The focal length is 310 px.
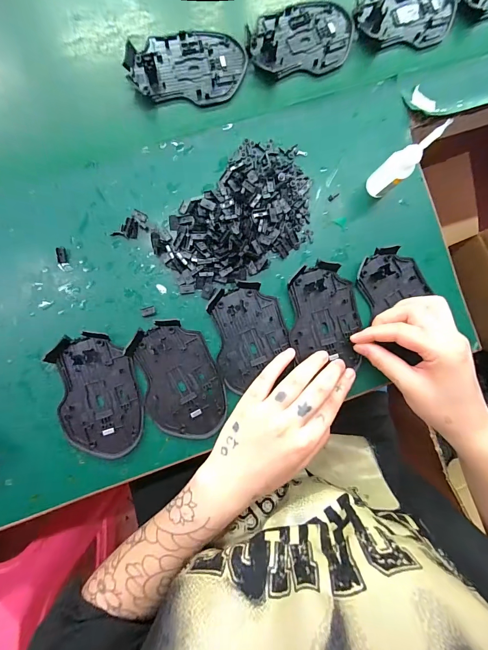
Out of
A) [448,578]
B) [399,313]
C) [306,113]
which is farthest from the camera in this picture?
[306,113]

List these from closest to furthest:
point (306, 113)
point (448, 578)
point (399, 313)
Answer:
1. point (448, 578)
2. point (399, 313)
3. point (306, 113)

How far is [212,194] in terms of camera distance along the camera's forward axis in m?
0.295

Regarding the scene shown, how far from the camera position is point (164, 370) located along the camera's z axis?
29.6 centimetres

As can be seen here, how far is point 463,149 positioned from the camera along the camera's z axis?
1.210 m

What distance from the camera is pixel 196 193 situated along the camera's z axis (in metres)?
0.300

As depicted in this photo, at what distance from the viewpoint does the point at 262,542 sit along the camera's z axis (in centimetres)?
24.7

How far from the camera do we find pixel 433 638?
0.173m

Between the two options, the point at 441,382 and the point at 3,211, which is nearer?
the point at 441,382

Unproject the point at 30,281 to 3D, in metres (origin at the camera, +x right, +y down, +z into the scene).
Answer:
(-0.198, -0.041, 0.286)

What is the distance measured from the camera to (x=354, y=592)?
0.679 feet

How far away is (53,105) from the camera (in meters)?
0.299

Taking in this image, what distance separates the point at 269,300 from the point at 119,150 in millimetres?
207

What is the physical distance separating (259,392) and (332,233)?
0.177 m

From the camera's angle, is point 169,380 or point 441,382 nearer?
point 441,382

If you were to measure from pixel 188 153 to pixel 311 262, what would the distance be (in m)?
0.162

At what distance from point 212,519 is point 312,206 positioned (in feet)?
1.021

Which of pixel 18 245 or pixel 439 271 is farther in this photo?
pixel 439 271

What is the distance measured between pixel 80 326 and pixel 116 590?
0.831 feet

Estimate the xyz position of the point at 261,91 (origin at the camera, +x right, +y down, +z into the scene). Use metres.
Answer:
(0.018, -0.239, 0.314)

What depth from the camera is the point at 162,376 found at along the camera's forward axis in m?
0.296

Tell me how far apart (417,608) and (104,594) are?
0.900 ft

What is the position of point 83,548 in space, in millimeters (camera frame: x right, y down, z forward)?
(-367, 512, 706)
